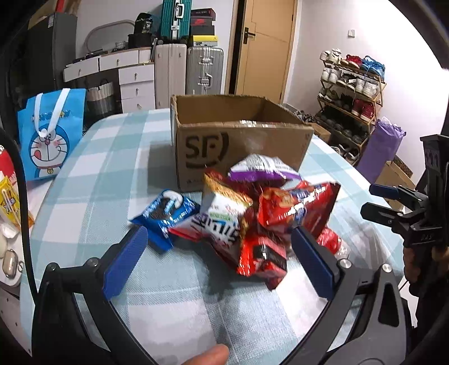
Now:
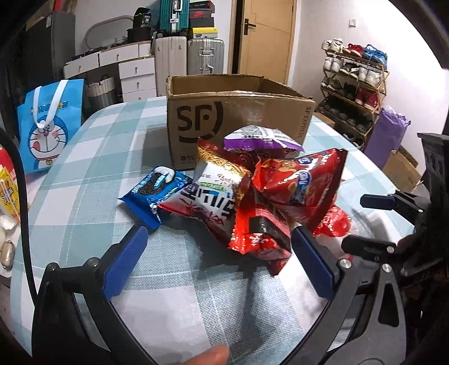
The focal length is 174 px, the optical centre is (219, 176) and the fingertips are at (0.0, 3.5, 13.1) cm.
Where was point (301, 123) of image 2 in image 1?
[300, 150]
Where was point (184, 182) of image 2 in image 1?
[192, 207]
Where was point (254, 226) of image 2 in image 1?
[257, 253]
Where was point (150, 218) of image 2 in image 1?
[161, 240]
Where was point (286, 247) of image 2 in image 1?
[283, 268]
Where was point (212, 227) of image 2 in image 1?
[220, 251]
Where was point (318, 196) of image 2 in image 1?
[312, 223]
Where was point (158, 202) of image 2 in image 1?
[169, 227]
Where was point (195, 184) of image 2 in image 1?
[205, 214]
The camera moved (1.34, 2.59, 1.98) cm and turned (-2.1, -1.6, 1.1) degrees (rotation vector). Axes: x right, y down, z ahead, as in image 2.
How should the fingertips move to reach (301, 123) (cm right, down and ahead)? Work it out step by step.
In image 1: (300, 150)
Lens distortion: too large to triangulate
Depth by eye ≈ 25.0 cm
Right of the camera ≈ 13.4 cm
Down from the camera ≈ -8.5 cm
From the fingertips = (right, down, depth) - fingertips = (13.4, -8.5, 25.0) - (0.0, 3.5, 13.1) = (13.4, -12.0, 11.9) cm
Between the fingers? no
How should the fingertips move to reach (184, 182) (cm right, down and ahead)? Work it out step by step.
In image 1: (192, 207)
Lens distortion: small
Corrected for the turn = (192, 207) rotated by (2.1, 1.6, -1.1) degrees = (198, 201)
Shift in y = 201 - 182 = 19 px
Pixels from centre = 201 - 176 = 25 px
Depth = (focal length · move down - pixels from centre · move ahead) / shift = (174 · 2.59 - 25 · 1.98) / 19 = (450.66 - 49.5) / 19 = 401.16 / 19 = 21.1 cm
Right of the camera = (x - centre x) · depth / focal length = (184 - 219) · 21.1 / 174 = -4.2 cm
Down from the camera = (y - centre y) · depth / focal length = (182 - 176) · 21.1 / 174 = 0.7 cm
From the fingertips = (right, down, depth) - fingertips = (-4.2, 0.7, 21.1) - (0.0, 3.5, 13.1) = (-4.2, -2.8, 8.0) cm
Between the fingers? no
